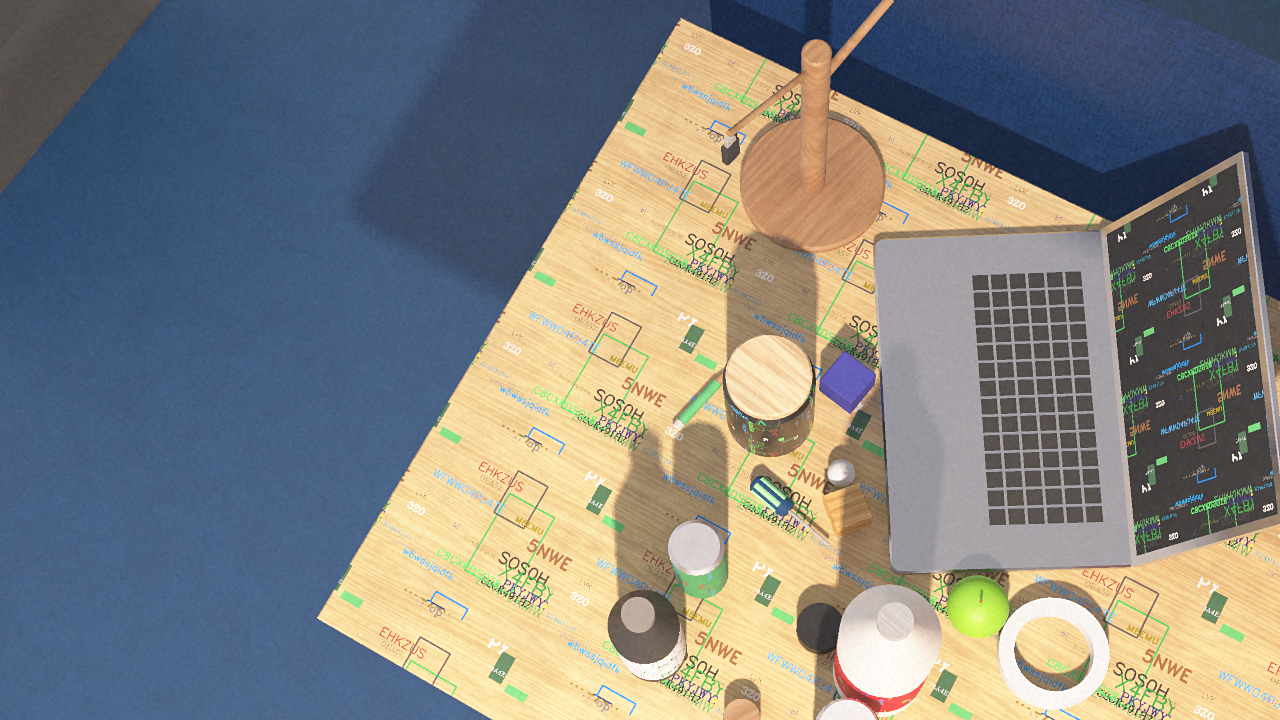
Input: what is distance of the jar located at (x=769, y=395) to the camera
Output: 177 cm.
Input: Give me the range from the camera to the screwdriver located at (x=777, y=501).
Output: 187 cm.
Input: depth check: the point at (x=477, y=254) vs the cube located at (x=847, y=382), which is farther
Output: The point at (x=477, y=254).
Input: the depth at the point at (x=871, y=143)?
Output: 198 cm.
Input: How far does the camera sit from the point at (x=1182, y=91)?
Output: 180 cm.
